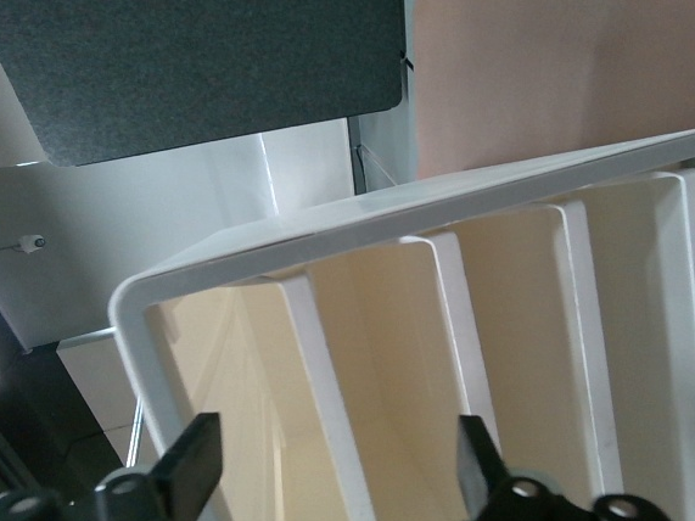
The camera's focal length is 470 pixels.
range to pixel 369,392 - 56.8 centimetres.
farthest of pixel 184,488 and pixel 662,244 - Pixel 662,244.
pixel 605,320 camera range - 26.4 centimetres.
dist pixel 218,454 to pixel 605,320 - 22.2 centimetres.
